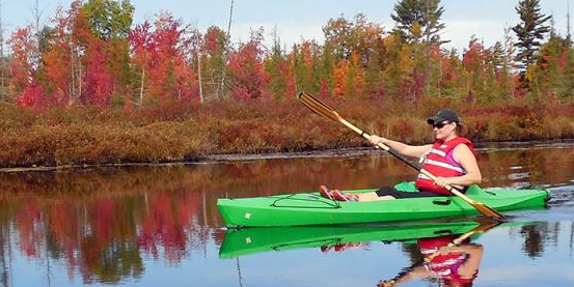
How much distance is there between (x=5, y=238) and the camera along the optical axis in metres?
11.6

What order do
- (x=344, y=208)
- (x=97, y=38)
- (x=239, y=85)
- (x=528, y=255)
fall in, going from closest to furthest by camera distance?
1. (x=528, y=255)
2. (x=344, y=208)
3. (x=239, y=85)
4. (x=97, y=38)

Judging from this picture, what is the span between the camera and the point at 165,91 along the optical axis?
53461 millimetres

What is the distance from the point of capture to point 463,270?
837cm

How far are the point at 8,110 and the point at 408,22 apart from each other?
54.4 meters

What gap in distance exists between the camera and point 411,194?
1156 centimetres

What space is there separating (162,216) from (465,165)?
422cm

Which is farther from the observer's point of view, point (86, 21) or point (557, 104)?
point (86, 21)

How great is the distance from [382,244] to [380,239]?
1.00 ft

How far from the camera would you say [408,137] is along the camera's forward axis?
27636 millimetres

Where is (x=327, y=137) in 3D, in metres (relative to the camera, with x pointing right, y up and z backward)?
(1.18, 0.18, -27.80)

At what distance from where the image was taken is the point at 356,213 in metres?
11.2

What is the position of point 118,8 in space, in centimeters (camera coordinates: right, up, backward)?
(-1387, 1117, -7979)

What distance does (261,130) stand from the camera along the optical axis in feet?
90.5

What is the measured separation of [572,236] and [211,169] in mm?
12488

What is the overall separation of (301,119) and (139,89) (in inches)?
1150

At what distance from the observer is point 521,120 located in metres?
30.9

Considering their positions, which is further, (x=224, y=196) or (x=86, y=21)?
(x=86, y=21)

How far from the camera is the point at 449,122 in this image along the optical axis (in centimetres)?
1126

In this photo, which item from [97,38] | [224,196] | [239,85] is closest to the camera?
[224,196]

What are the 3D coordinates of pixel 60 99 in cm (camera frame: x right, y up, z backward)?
(-1207, 234, -5195)

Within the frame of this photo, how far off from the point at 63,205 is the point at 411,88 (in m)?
40.1

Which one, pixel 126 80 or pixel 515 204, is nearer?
pixel 515 204
